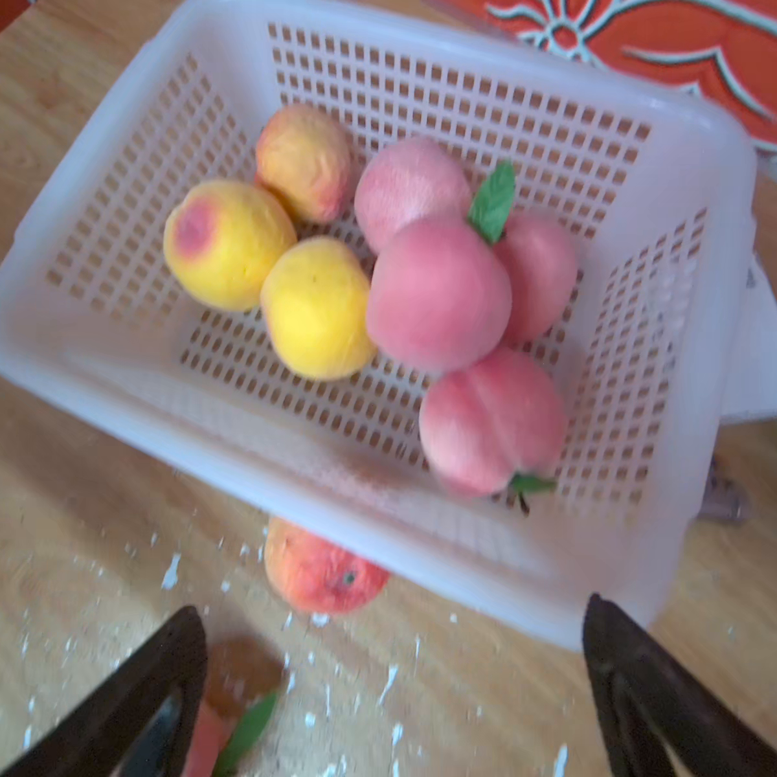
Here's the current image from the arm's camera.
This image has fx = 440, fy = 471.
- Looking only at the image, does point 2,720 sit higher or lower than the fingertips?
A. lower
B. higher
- A. lower
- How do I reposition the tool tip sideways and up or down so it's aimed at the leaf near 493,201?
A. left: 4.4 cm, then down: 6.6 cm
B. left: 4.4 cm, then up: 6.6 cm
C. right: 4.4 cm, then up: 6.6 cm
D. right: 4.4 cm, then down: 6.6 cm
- C. right: 4.4 cm, then up: 6.6 cm
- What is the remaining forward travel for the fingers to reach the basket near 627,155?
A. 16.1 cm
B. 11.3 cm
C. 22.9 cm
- C. 22.9 cm
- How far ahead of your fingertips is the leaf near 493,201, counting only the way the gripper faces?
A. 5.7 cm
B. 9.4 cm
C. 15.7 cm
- C. 15.7 cm
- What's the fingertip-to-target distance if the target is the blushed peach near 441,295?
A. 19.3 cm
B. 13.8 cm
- B. 13.8 cm
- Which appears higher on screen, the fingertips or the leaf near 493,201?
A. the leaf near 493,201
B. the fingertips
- A. the leaf near 493,201
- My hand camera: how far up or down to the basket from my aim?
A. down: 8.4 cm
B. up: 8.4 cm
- B. up: 8.4 cm
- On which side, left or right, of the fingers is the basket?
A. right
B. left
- A. right
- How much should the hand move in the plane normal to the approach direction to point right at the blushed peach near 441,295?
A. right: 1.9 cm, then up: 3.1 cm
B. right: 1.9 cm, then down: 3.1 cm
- A. right: 1.9 cm, then up: 3.1 cm
